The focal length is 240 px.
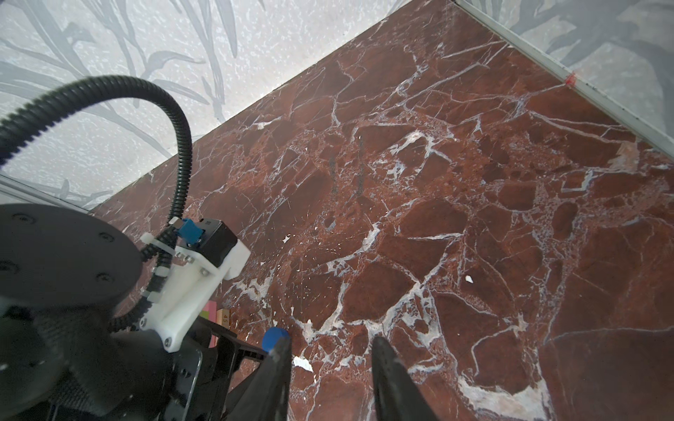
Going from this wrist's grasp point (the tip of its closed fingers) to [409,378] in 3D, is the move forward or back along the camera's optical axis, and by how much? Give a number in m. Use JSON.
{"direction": "back", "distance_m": 0.023}

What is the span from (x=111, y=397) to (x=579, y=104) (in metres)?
0.463

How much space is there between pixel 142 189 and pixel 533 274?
838mm

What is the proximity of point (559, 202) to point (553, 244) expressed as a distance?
44 mm

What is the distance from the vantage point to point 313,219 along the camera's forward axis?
36.1cm

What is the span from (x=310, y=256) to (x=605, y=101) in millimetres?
380

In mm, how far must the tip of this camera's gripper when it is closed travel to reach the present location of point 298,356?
219

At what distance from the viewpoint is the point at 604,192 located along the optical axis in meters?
0.227

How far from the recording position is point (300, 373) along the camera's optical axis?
272 millimetres

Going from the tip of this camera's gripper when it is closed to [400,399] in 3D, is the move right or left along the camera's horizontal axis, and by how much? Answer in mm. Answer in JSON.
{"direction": "right", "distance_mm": 20}

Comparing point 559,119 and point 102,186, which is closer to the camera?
point 559,119

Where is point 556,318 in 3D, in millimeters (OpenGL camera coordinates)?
(195, -85, -203)

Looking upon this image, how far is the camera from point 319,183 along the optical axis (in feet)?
1.269

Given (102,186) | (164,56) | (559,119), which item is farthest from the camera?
(102,186)

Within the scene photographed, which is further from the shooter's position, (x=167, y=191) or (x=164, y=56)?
(x=167, y=191)

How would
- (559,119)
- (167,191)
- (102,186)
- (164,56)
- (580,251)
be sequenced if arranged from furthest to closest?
1. (102,186)
2. (167,191)
3. (164,56)
4. (559,119)
5. (580,251)

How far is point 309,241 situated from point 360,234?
0.255ft

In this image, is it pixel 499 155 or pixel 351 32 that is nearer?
pixel 499 155

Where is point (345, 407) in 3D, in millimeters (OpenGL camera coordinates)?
(17, -185, -239)

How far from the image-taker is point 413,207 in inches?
11.88

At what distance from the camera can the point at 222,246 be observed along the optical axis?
0.661 feet

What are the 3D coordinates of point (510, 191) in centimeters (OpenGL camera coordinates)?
(20.1, 2.1, -26.2)

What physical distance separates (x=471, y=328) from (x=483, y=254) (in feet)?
0.231

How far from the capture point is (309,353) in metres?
0.278

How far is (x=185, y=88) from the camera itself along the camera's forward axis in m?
0.580

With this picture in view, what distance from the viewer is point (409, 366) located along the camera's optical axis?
23.2cm

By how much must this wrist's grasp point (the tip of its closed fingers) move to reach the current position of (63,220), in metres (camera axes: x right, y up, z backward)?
(-0.123, 0.047, -0.016)
